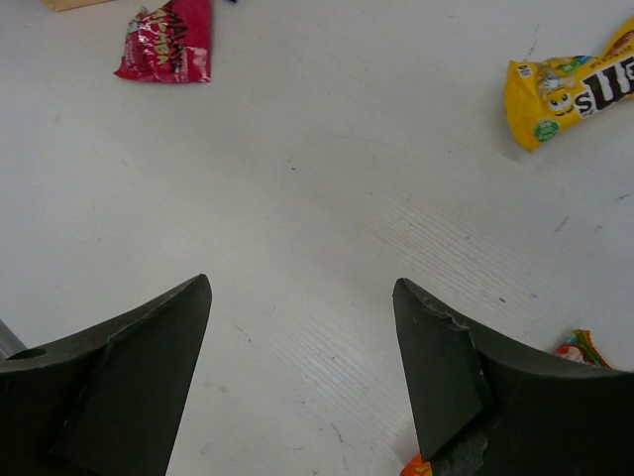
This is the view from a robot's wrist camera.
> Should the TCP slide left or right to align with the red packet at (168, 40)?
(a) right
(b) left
(b) left
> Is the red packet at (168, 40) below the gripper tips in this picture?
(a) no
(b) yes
(a) no
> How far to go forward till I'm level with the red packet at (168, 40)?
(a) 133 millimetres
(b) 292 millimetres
(b) 292 millimetres
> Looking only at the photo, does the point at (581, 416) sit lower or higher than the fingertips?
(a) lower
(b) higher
(a) lower
